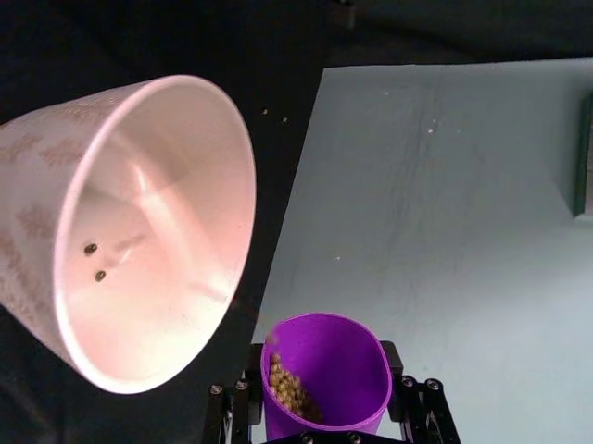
| the spot at (522, 357) depth | 65.8 cm |
| deeper object, the spot at (176, 255) vs the spot at (573, 134) | The spot at (573, 134) |
| the spot at (403, 124) camera range | 82.1 cm |
